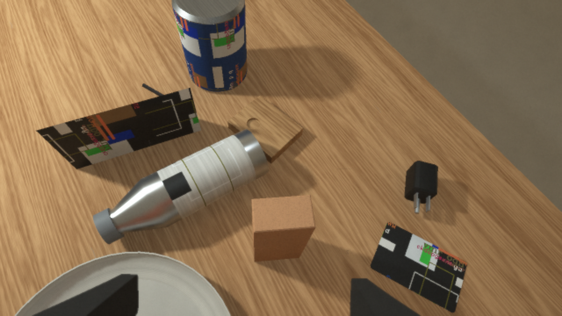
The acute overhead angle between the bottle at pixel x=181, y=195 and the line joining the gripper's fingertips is 33°.
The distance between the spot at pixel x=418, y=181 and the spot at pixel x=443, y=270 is 9.1 centimeters.
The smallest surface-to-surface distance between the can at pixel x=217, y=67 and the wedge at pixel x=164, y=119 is 4.0 centimeters.
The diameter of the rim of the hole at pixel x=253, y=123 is 1.6 centimeters.
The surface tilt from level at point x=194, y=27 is 90°.
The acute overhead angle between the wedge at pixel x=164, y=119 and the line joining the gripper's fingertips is 25°.
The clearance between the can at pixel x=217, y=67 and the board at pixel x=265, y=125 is 3.5 centimeters.
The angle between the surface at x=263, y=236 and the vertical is 0°.
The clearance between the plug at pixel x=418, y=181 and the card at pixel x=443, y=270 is 2.0 centimeters.
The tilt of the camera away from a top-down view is 29°.
